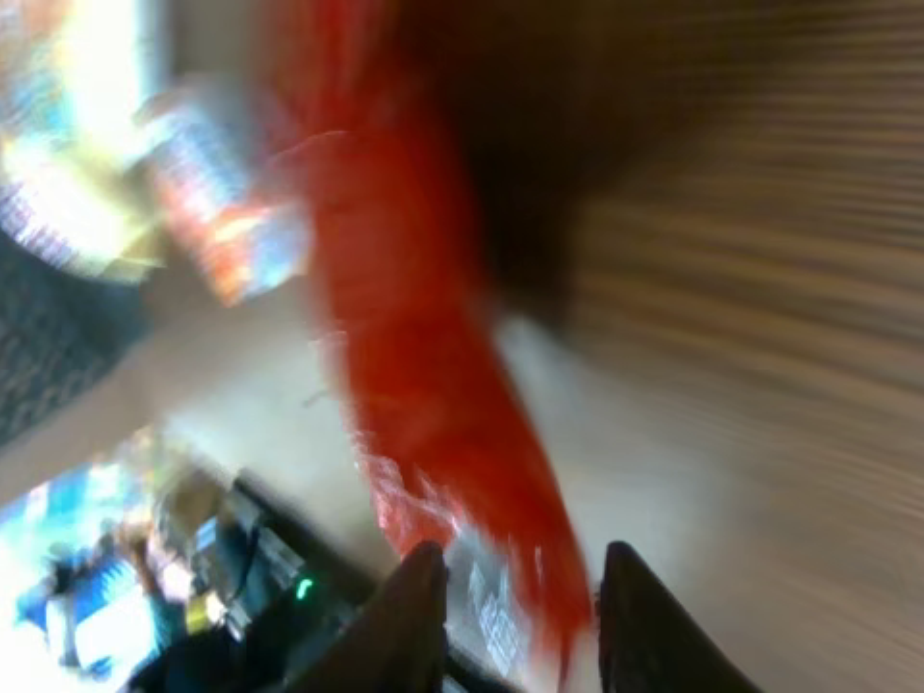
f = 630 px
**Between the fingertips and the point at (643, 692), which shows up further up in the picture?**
the fingertips

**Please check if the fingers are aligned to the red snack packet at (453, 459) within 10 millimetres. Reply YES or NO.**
NO

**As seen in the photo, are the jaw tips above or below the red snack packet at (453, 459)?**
below

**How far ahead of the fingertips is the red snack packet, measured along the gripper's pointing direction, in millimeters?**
approx. 55 millimetres

